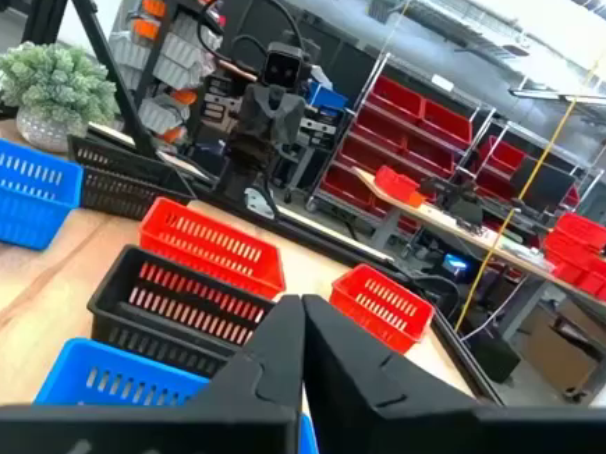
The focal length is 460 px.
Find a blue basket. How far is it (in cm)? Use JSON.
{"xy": [96, 376], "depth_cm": 25.3}
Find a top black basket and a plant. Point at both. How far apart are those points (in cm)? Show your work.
Top black basket: at (119, 199), depth ≈ 53.7 cm
Plant: at (56, 85), depth ≈ 57.3 cm
Difference in the image plane ≈ 17.4 cm
Depth difference = 57.3 - 53.7 = 3.6 cm
Distance = √(difference in the image plane² + depth difference²) = √(17.4² + 3.6²) = 17.8 cm
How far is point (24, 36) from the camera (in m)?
0.65
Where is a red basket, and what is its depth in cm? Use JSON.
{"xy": [180, 233], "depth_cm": 51.9}
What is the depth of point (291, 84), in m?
0.59
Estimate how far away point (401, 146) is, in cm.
447.4
